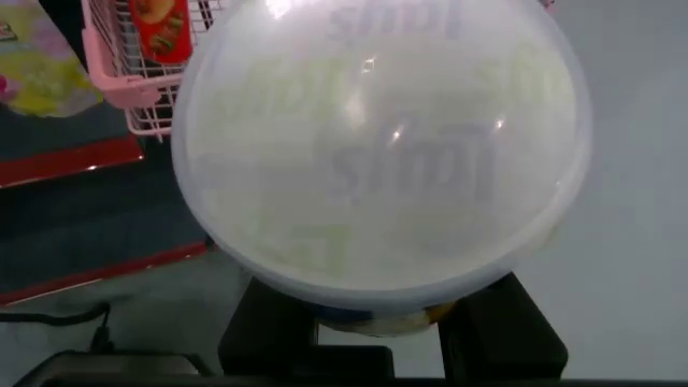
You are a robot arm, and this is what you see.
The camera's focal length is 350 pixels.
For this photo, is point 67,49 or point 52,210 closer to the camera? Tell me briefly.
Closer: point 67,49
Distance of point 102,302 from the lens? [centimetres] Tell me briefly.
Looks like 91 centimetres.
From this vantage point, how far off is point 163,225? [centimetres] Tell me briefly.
About 89 centimetres.
